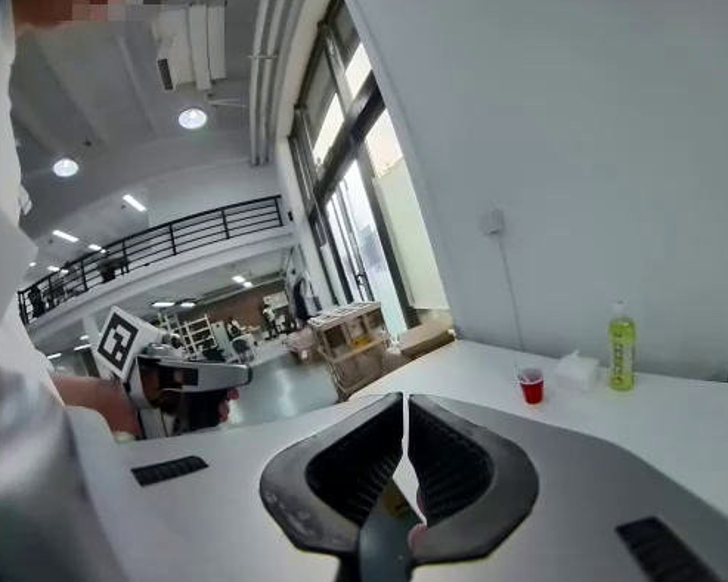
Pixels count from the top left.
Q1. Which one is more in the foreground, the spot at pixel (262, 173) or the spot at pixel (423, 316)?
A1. the spot at pixel (423, 316)

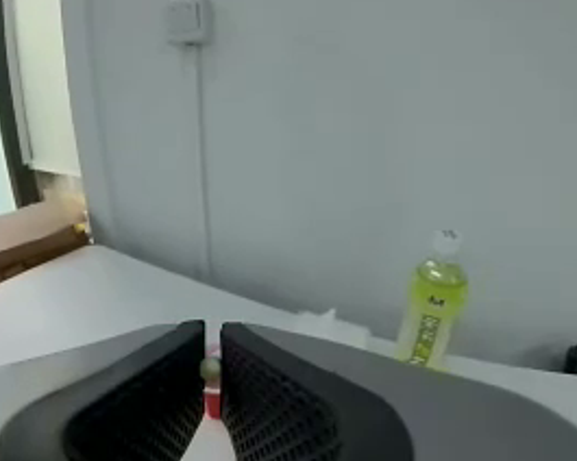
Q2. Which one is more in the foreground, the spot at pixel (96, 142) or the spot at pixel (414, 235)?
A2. the spot at pixel (414, 235)

